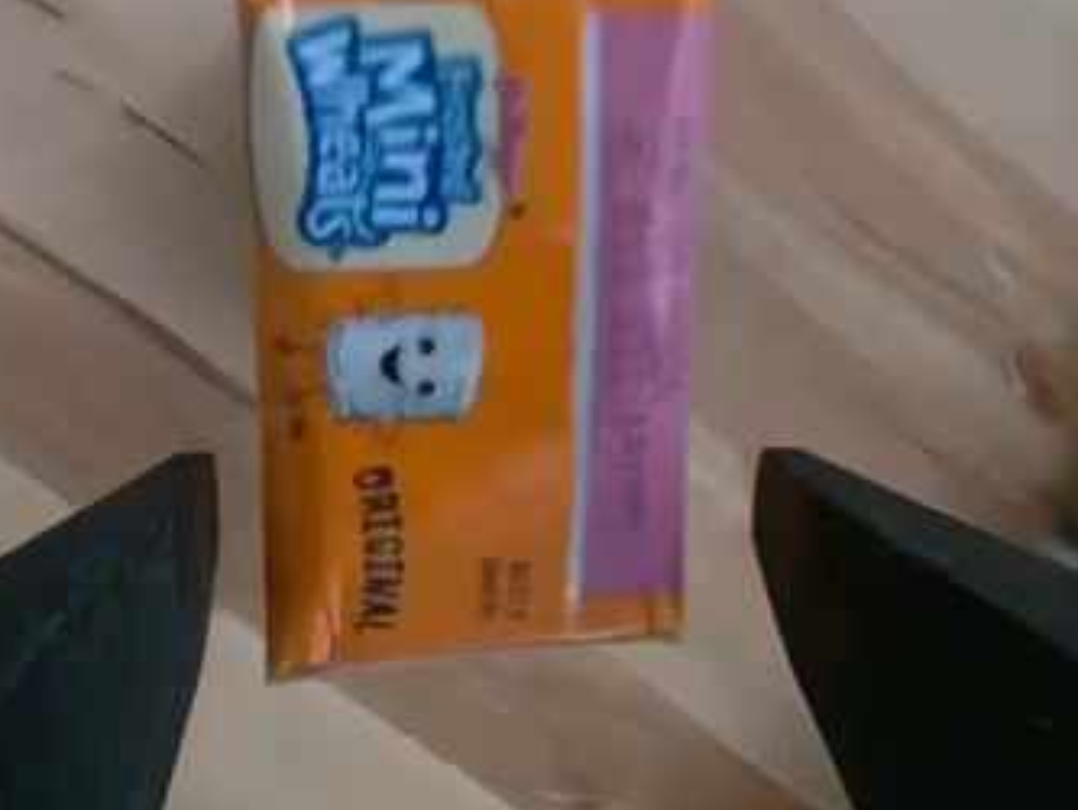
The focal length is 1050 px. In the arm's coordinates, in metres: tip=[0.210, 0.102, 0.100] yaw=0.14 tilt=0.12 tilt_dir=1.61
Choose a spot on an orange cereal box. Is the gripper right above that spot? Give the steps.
Orange cereal box: pixel (471, 283)
Spot straight below the gripper: (501, 490)
Offset right in the image ~ -0.005 m
Offset up in the image ~ 0.024 m
Image right, in the arm's axes = (cos(yaw), sin(yaw)) = (cos(0.14), sin(0.14)) = (0.990, 0.140)
Image up, in the arm's axes = (-sin(yaw), cos(yaw)) = (-0.140, 0.990)
Move = offset right * image right + offset up * image up = -0.005 * (0.990, 0.140) + 0.024 * (-0.140, 0.990) = (-0.008, 0.023) m
Goal = tip + move = (0.210, 0.102) + (-0.008, 0.023) = (0.202, 0.125) m
Distance to move = sqrt((-0.008)**2 + 0.023**2) = 0.024 m
Lined up (within 0.02 m)? 0.024 >= 0.02, so no
